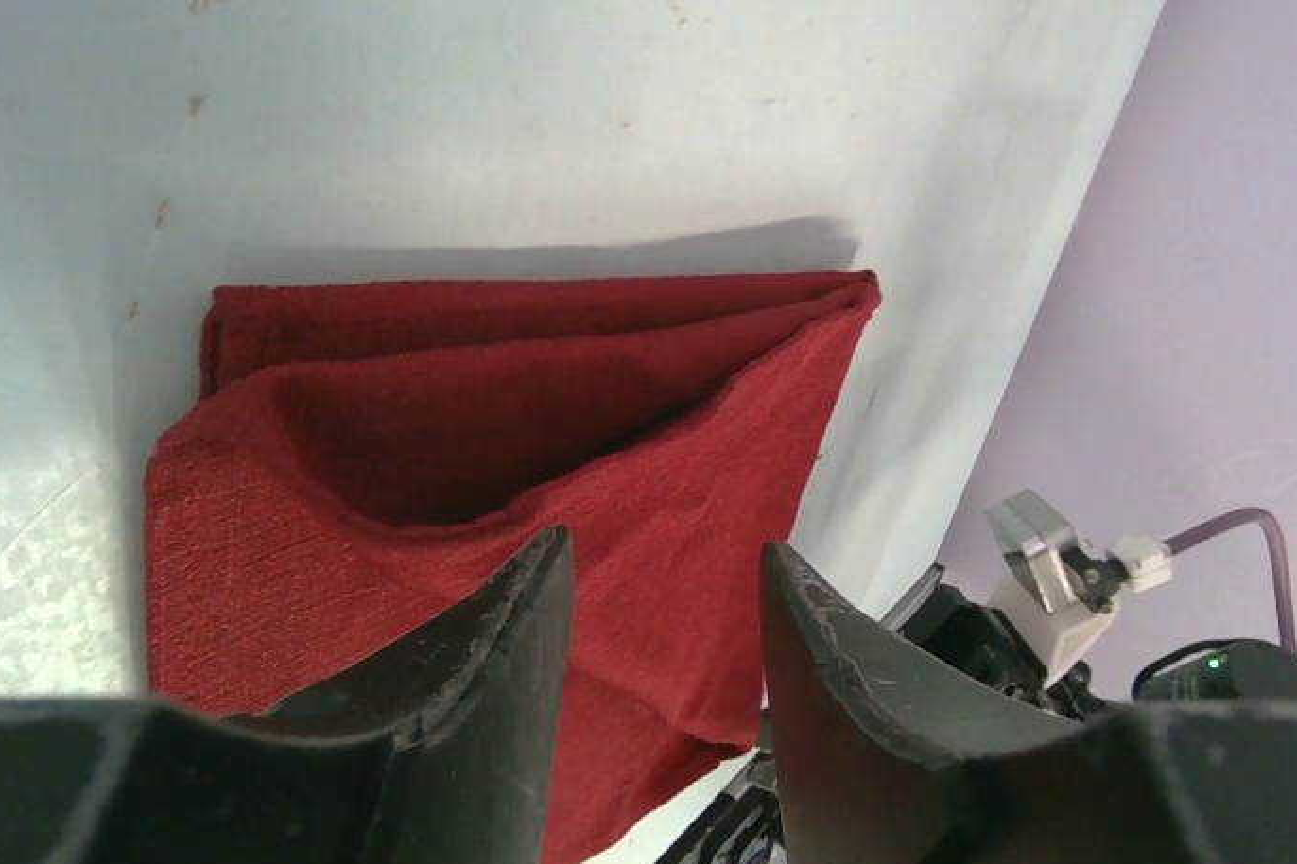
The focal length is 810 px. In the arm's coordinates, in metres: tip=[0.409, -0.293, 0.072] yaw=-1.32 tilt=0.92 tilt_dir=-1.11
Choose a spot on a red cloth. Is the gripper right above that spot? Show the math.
Red cloth: at (426, 416)
Going straight down, the gripper lands at: (482, 449)
Offset right in the picture ≈ -0.012 m
Offset up in the picture ≈ 0.015 m
Picture right, in the arm's axes = (cos(yaw), sin(yaw)) = (cos(-1.32), sin(-1.32)) = (0.248, -0.969)
Picture up, in the arm's axes = (-sin(yaw), cos(yaw)) = (0.969, 0.248)
Move = offset right * picture right + offset up * picture up = -0.012 * (0.248, -0.969) + 0.015 * (0.969, 0.248) = (0.012, 0.015) m
Target = tip + move = (0.409, -0.293) + (0.012, 0.015) = (0.421, -0.278) m
Length of the move = sqrt(0.012^2 + 0.015^2) = 0.019 m
Lined up (within 0.02 m)? 0.019 < 0.02, so yes
